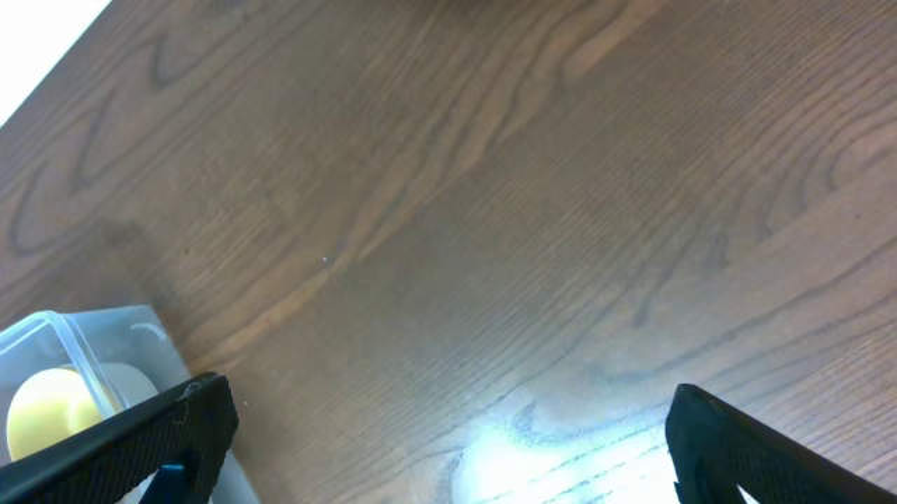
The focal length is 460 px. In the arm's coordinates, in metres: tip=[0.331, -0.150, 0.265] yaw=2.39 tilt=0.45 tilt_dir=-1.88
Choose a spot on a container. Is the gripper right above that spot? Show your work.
Container: pixel (114, 343)
Going straight down, the gripper lands at: (515, 285)
Gap right in the image ≈ -0.341 m
Gap up in the image ≈ -0.057 m
Image right, in the arm's axes = (cos(yaw), sin(yaw)) = (cos(2.39), sin(2.39)) = (-0.731, 0.683)
Image up, in the arm's axes = (-sin(yaw), cos(yaw)) = (-0.683, -0.731)
Move = gap right * image right + gap up * image up = -0.341 * (-0.731, 0.683) + (-0.057) * (-0.683, -0.731) = (0.288, -0.191) m
Goal = tip + move = (0.331, -0.150) + (0.288, -0.191) = (0.619, -0.341) m
Distance to move = sqrt(0.288^2 + (-0.191)^2) = 0.346 m
Lined up (within 0.02 m)? 0.346 >= 0.02, so no
